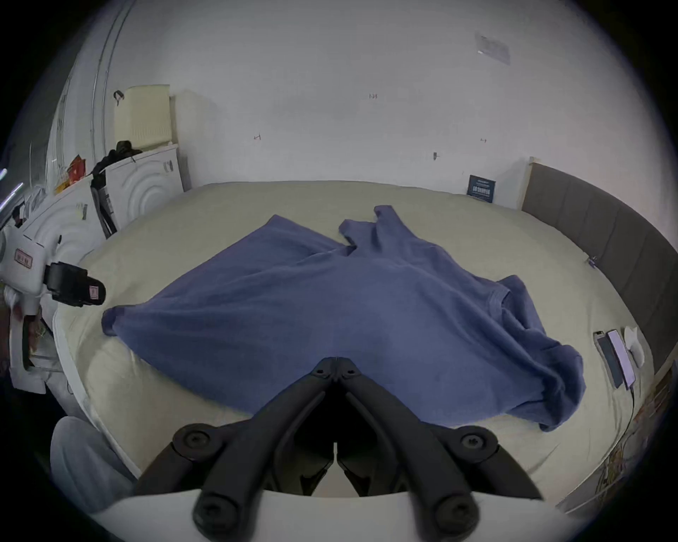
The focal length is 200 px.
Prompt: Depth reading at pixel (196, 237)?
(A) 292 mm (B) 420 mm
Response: (B) 420 mm

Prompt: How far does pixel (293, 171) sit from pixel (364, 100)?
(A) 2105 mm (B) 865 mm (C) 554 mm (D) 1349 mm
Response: (C) 554 mm

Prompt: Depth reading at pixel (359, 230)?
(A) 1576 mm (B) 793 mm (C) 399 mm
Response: (C) 399 mm

